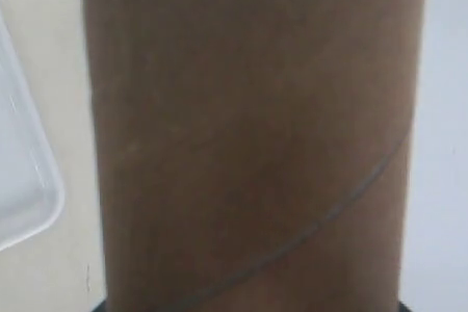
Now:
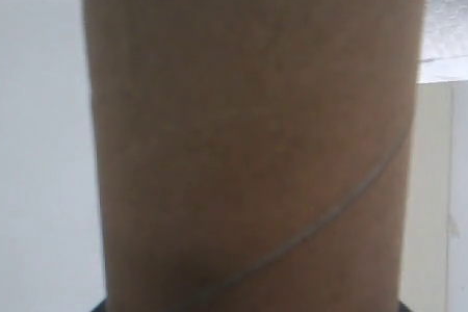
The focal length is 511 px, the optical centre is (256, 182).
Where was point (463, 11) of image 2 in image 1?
out of view
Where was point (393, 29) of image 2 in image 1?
moved
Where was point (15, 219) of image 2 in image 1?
out of view
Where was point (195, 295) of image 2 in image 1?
moved
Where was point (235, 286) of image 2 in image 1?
moved
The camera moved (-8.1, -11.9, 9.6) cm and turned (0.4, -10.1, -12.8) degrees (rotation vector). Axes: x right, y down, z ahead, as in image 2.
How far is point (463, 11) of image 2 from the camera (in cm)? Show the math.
Match in image 1: out of view, so can't triangulate
Estimated depth ~ 20.8 cm
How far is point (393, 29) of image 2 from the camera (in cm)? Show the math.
Match in image 1: it moved, so can't triangulate
Estimated depth ~ 6.8 cm
